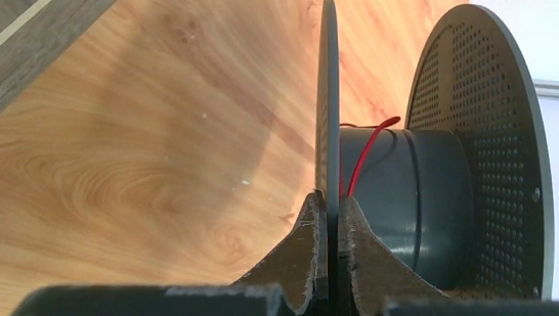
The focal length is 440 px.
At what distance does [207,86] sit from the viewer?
0.301 m

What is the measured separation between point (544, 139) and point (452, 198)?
50 mm

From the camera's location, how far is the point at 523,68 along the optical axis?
137mm

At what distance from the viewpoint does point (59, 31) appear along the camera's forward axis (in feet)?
0.643

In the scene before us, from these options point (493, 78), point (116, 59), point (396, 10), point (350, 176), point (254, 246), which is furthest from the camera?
point (396, 10)

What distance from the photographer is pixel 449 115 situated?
19.1cm

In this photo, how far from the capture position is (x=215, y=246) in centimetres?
33.5

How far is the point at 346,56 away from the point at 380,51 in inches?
3.14

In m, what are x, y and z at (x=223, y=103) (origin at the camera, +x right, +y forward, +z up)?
(-0.038, 0.316, 0.038)

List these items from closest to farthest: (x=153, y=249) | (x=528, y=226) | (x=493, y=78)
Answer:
1. (x=528, y=226)
2. (x=493, y=78)
3. (x=153, y=249)

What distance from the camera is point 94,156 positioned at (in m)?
0.247

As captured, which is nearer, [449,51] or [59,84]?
[449,51]

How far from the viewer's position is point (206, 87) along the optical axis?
300mm

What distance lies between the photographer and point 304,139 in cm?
40.6

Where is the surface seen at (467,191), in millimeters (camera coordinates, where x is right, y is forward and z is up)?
(75, 168, -13)

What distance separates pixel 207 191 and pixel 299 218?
20.9 cm

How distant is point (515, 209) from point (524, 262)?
0.017 m

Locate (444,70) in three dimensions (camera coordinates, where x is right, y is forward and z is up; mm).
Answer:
(77, 199, 41)

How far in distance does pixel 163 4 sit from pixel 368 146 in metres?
0.156

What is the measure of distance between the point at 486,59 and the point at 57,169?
0.206 meters

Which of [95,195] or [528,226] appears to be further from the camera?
[95,195]

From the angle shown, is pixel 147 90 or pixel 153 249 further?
pixel 153 249

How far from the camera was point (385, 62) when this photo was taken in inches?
20.27
